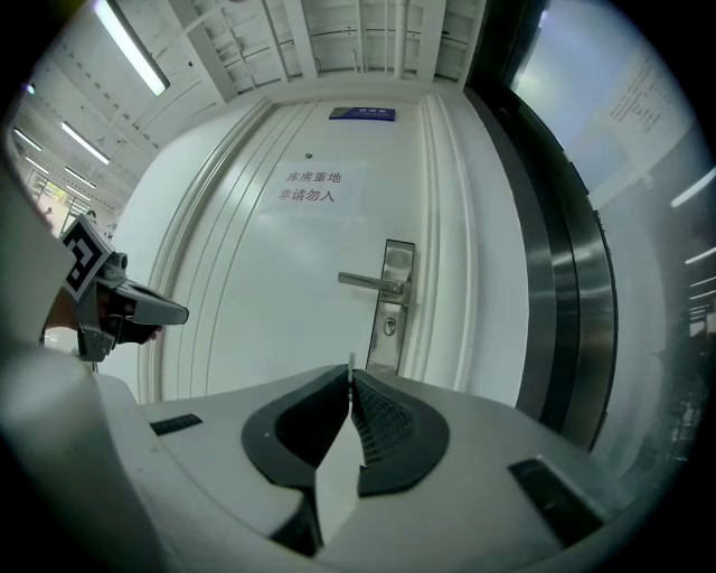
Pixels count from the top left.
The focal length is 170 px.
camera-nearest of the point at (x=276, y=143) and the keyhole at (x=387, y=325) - the keyhole at (x=387, y=325)
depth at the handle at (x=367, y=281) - 12.6 inches
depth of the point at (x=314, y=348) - 14.3 inches
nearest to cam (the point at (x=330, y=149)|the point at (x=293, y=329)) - the point at (x=293, y=329)
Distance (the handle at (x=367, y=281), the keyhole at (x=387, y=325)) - 4.4 inches
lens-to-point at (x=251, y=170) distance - 20.7 inches
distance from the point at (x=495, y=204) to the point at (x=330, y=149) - 22.9 inches
